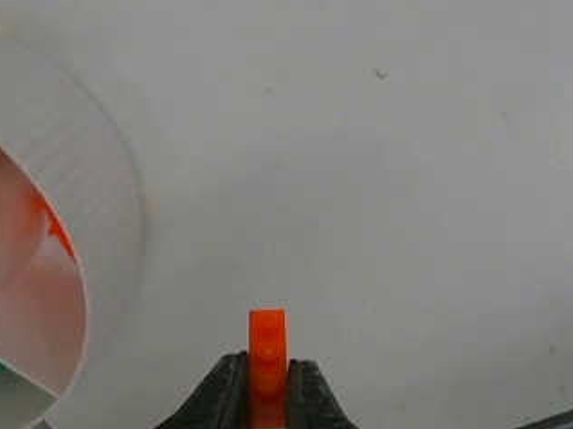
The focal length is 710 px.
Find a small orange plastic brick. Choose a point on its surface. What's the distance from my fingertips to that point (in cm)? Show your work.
Where the fingertips would meet: pixel (267, 372), depth ~ 14.9 cm
Small orange plastic brick: pixel (267, 321), depth ~ 14.8 cm
Forward = object depth - fingertip depth = 14.8 - 14.9 = -0.1 cm
Right of the fingertips ~ 0.0 cm
Down from the fingertips ~ -1.1 cm
Total distance = sqrt(forward**2 + right**2 + down**2) = sqrt((-0.1)**2 + 0.0**2 + (-1.1)**2) = 1.1 cm
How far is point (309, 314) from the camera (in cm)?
33.8
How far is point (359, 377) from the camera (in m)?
0.354
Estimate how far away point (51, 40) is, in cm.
28.2
